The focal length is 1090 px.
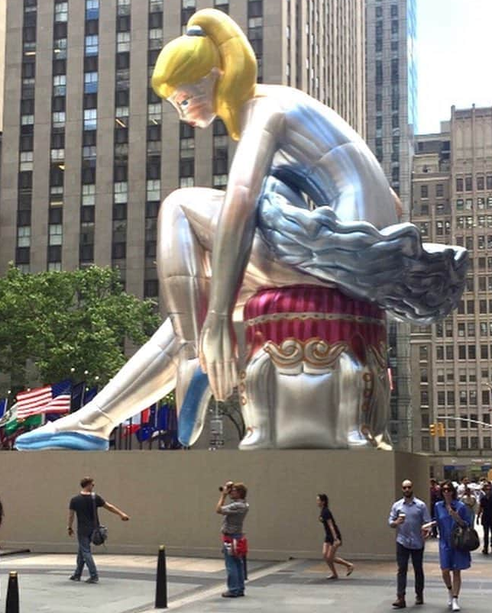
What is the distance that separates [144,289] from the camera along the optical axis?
74.0 meters

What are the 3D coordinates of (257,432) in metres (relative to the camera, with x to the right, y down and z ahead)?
(0.21, 2.37, 20.56)

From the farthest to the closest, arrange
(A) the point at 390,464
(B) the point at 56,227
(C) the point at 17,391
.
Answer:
(B) the point at 56,227 > (C) the point at 17,391 > (A) the point at 390,464

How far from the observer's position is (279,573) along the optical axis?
58.7 feet

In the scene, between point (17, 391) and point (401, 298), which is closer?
point (401, 298)

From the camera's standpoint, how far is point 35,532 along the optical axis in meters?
22.7

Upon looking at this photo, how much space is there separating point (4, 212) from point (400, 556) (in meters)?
67.0

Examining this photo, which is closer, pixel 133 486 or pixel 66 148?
pixel 133 486

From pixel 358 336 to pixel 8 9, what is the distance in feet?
218

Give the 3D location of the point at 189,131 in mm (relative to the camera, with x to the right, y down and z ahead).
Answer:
(-3910, -12016, 74901)

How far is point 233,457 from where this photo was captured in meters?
20.7

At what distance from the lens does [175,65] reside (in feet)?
69.5

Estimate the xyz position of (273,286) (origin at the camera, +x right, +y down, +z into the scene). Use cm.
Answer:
(51, -38, 2067)

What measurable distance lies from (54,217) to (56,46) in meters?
12.8

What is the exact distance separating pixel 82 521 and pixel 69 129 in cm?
6350

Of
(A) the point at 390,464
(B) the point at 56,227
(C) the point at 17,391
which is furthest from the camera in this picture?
(B) the point at 56,227

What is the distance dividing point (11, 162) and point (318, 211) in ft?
203

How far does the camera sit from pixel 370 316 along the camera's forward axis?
20.4 meters

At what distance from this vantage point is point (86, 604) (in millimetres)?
13993

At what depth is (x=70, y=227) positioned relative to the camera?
75.7 m

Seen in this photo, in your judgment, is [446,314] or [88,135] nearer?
[446,314]

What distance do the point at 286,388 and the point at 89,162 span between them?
193 ft

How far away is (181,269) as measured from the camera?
69.5ft
